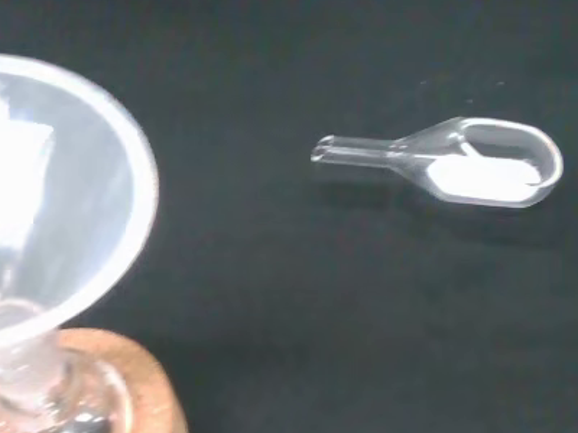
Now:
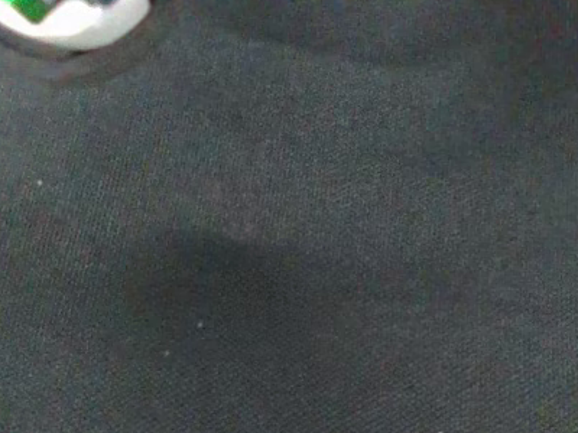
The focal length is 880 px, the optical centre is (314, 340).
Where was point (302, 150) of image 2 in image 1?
[506, 283]
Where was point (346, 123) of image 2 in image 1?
[523, 271]
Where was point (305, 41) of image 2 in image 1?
[501, 237]
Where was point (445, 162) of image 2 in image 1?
[567, 285]
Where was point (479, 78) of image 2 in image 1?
[577, 249]
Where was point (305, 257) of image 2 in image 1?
[513, 326]
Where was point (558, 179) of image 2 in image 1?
out of view
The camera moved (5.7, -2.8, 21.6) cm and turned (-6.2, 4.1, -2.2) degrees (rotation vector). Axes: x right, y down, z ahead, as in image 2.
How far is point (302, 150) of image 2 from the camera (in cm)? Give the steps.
Match in image 1: (506, 283)
Lens distortion: small
Without the rotation = (506, 283) rotated by (6.2, -4.1, 2.2) degrees = (447, 194)
Disparity in x = 447 - 302 = 145 px
Pixels from centre = 447 - 314 = 133 px
Depth = (focal length * move right - pixels from centre * move ahead) / disparity = (880 * 5.7 - 133 * 21.6) / 145 = (5016 - 2872.8) / 145 = 2143.2 / 145 = 14.8 cm
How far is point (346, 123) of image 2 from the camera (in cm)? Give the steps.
Match in image 1: (523, 271)
Lens distortion: small
Without the rotation = (523, 271) rotated by (6.2, -4.1, 2.2) degrees = (464, 183)
Disparity in x = 464 - 346 = 118 px
Pixels from centre = 464 - 314 = 150 px
Depth = (focal length * move right - pixels from centre * move ahead) / disparity = (880 * 5.7 - 150 * 21.6) / 118 = (5016 - 3240) / 118 = 1776 / 118 = 15.1 cm
